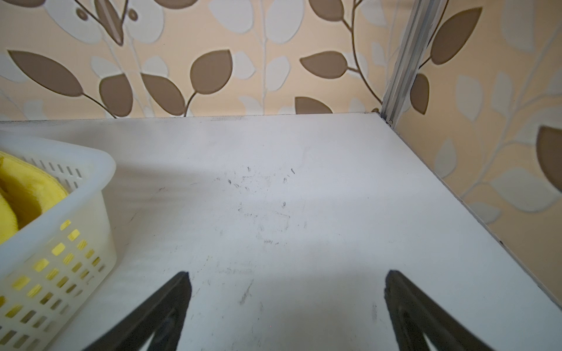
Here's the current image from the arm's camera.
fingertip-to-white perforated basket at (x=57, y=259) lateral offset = Left 0.164 meters
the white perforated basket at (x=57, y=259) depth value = 0.141 meters
